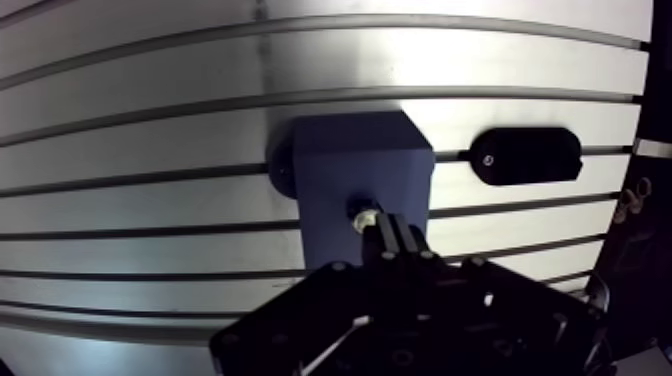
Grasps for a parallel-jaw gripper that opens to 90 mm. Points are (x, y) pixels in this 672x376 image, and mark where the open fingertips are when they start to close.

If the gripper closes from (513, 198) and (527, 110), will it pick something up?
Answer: Yes

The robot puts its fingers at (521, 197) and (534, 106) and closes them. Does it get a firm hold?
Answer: Yes

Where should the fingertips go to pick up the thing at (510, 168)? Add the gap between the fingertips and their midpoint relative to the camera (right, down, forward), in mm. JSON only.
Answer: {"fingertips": [[526, 186], [533, 116]], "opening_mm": 60, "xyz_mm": [162, -30, 266]}

